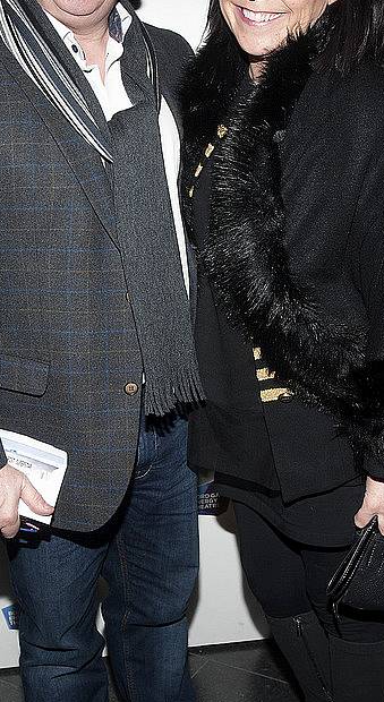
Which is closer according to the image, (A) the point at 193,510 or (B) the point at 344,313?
(B) the point at 344,313

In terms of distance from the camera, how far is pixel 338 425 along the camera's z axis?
151cm

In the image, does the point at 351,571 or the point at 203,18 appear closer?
the point at 351,571

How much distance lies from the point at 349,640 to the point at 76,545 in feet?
1.79

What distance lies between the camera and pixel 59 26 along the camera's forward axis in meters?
1.54

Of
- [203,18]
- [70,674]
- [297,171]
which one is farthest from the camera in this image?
[203,18]

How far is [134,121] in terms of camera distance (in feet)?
5.15

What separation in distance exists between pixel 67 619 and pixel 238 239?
784 millimetres

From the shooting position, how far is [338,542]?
1.59m

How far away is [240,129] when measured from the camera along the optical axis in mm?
1451

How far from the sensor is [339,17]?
4.87ft

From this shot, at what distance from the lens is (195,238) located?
163 cm

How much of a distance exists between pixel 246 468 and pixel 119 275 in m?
0.42

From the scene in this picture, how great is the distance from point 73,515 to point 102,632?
976 mm

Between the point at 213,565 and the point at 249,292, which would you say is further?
the point at 213,565

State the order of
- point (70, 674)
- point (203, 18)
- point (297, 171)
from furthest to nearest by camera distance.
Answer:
point (203, 18) → point (70, 674) → point (297, 171)

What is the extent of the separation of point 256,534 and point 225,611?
32.0 inches

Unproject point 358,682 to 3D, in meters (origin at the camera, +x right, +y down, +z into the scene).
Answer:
(0.32, 0.63, 1.70)

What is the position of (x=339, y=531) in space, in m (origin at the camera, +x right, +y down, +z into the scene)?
(0.26, 0.32, 1.58)

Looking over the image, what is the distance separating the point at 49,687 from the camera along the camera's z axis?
1.70 m

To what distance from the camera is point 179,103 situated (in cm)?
170

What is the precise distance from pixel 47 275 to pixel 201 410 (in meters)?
0.41

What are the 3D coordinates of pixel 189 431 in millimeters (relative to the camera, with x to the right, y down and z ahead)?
(-5, 158, 1743)
